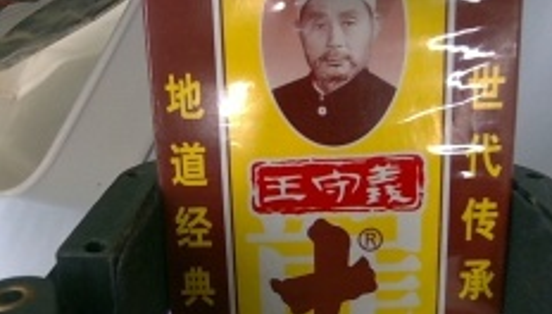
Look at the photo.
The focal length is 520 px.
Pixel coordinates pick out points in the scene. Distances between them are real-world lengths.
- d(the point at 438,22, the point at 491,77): 1.1 cm.
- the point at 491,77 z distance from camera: 7.3 cm.
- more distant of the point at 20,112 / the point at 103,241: The point at 20,112.
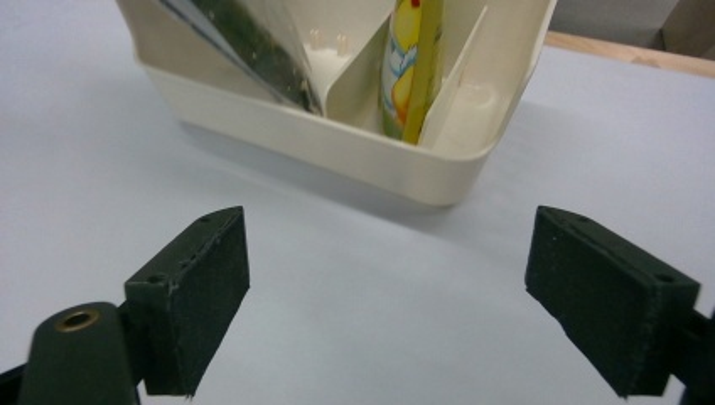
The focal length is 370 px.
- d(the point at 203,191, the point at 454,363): 16.7 cm.
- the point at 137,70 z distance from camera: 30.0 cm.
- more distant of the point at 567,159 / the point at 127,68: The point at 127,68.
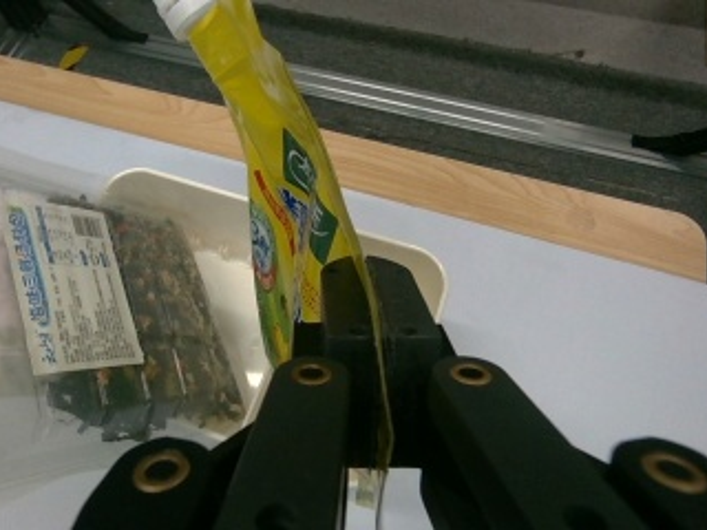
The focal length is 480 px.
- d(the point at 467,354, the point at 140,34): 137.7 cm.
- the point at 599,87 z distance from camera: 125.5 cm.
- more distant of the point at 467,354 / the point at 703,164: The point at 703,164.
